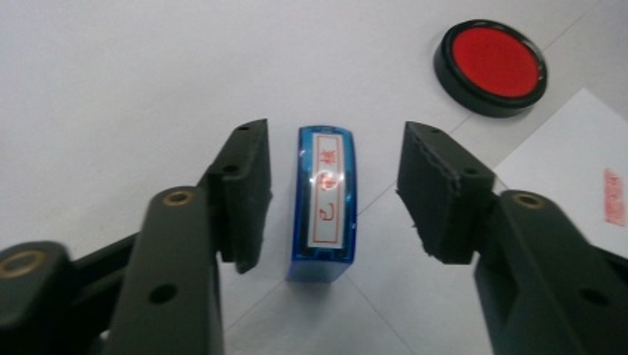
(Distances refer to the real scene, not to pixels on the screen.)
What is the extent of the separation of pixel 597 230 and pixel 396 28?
0.542 ft

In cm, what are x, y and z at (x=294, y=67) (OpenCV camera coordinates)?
(-1.1, -6.5, 18.8)

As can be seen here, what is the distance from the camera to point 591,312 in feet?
0.163

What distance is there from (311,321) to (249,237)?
0.069 meters

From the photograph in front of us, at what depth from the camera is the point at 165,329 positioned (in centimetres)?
4.6

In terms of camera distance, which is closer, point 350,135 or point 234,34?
point 350,135

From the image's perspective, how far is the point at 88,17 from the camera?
0.184m

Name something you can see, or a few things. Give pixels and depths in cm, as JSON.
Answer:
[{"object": "blue stamp", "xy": [325, 203], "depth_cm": 9.7}]

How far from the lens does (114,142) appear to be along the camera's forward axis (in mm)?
155

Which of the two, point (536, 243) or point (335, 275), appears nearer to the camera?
point (536, 243)

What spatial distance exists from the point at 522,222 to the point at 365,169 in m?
0.100

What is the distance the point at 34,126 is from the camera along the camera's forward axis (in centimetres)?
15.2

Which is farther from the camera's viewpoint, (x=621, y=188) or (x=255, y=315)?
(x=621, y=188)

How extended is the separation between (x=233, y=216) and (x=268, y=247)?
2.60 inches

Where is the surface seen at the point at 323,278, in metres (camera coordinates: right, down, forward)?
(0.005, 0.041, 0.128)

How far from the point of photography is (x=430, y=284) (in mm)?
146

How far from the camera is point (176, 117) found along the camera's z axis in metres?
0.165

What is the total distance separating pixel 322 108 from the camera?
0.586 feet
